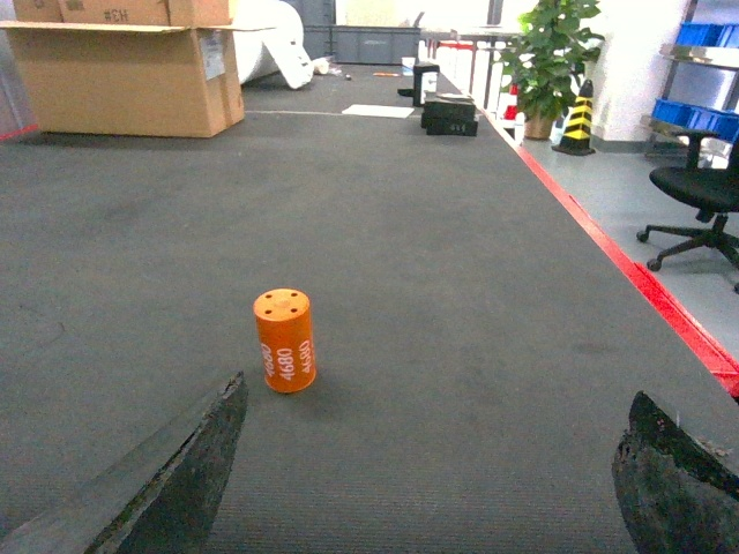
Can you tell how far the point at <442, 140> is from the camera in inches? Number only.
46.6
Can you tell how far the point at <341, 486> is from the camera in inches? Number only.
13.0
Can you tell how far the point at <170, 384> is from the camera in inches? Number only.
16.0
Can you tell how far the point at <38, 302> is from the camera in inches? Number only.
20.3
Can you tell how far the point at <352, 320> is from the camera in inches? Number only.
19.6
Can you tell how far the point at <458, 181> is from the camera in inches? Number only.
36.1
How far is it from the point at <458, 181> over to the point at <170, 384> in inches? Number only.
26.8
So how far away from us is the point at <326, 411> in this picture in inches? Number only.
15.2
